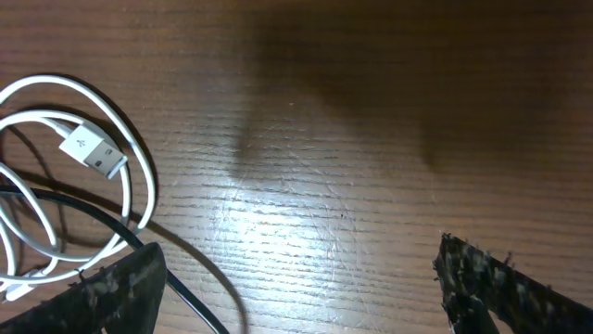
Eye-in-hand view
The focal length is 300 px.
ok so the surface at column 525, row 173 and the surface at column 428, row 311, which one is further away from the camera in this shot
The surface at column 428, row 311
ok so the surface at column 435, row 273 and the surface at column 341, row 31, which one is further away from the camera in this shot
The surface at column 435, row 273
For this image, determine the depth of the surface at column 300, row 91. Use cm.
Around 12.2 cm
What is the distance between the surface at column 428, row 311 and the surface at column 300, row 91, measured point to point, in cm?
Around 12.0 cm
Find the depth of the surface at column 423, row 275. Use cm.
Around 13.8 cm
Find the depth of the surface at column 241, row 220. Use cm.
Around 14.0 cm
